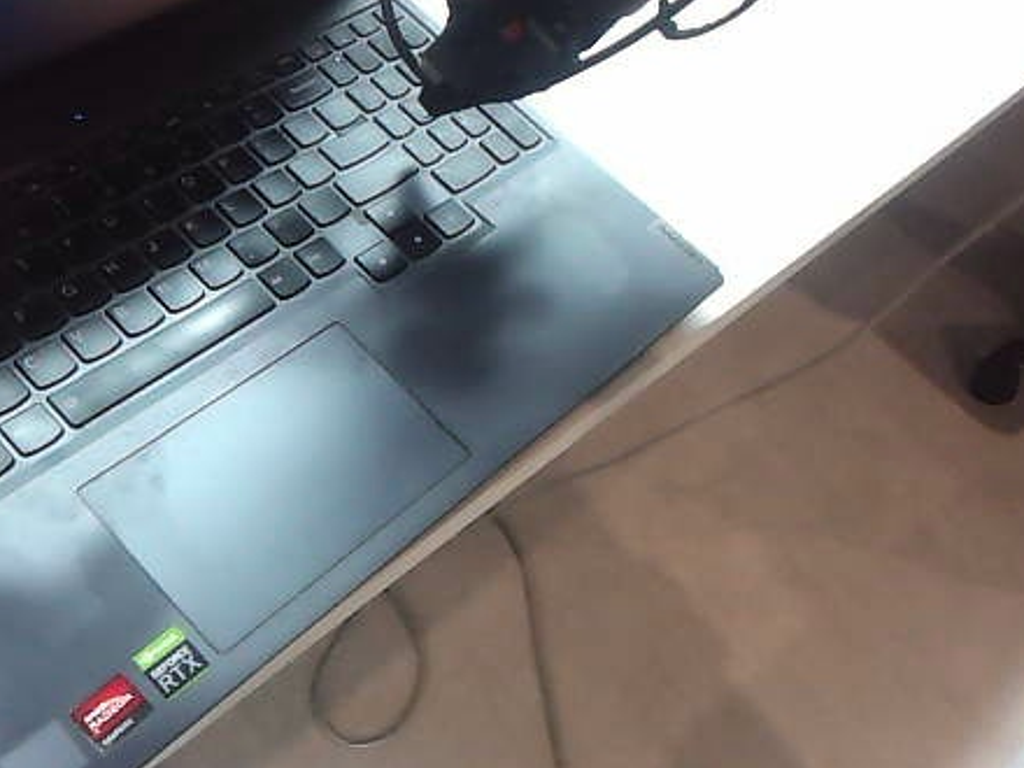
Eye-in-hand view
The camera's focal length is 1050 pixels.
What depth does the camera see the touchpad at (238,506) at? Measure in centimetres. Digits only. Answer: 36.3
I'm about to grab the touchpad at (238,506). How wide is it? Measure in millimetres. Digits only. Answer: 73
